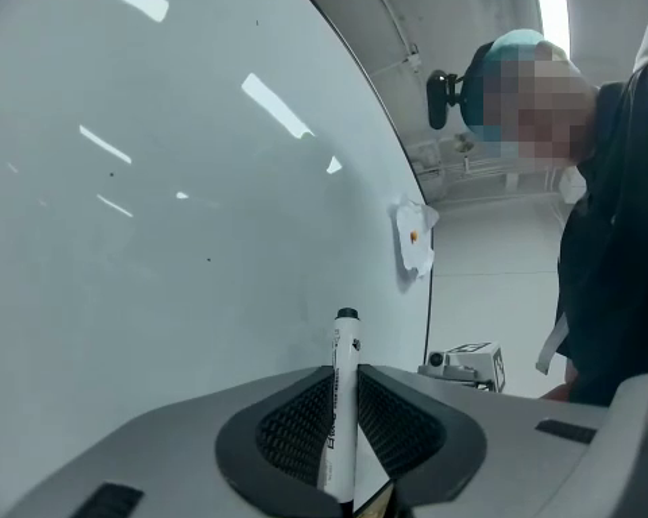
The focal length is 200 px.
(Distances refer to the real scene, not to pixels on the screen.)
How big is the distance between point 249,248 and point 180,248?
2.06 inches

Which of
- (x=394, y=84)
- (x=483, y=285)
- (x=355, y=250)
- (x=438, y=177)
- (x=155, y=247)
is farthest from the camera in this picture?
(x=438, y=177)

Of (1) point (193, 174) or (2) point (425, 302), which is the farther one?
(2) point (425, 302)

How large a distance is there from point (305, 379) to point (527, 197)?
299.3 centimetres

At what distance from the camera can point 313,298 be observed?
0.213 meters

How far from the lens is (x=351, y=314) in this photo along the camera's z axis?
0.121 m

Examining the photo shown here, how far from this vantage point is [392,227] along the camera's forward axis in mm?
390

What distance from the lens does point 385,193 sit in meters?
0.376

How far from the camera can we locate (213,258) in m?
0.139

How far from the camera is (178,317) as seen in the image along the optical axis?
116mm

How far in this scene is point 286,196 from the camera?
194mm

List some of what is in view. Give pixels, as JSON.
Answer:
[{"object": "glossy whiteboard", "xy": [115, 188]}]

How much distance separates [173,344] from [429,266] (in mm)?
639

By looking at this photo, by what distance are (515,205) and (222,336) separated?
114.18 inches

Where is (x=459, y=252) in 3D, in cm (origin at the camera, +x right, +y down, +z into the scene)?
(150.7, -7.6, 199.5)

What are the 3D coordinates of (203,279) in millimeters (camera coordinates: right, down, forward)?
(-83, 14, 131)

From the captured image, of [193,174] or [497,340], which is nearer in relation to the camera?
[193,174]

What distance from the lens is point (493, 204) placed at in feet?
6.431
